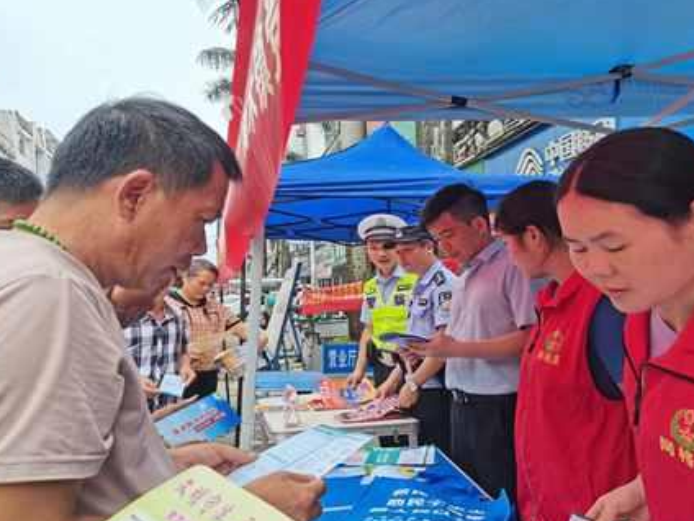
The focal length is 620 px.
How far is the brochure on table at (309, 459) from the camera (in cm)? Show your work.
Endpoints: (239, 485), (355, 432)
Physical span: about 26.0 cm
Span in pixels = sqrt((355 - 239)^2 + (485 - 432)^2) = 128 px
Distance from the camera = focal length * physical span / span in pixels = 620 * 26.0 / 128 = 125.9 cm
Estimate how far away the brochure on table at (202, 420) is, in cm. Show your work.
Endpoints: (163, 439), (234, 409)
Physical span: about 22.1 cm
Span in pixels = sqrt((234 - 163)^2 + (439 - 409)^2) = 77 px
Distance from the camera = focal length * physical span / span in pixels = 620 * 22.1 / 77 = 177.9 cm
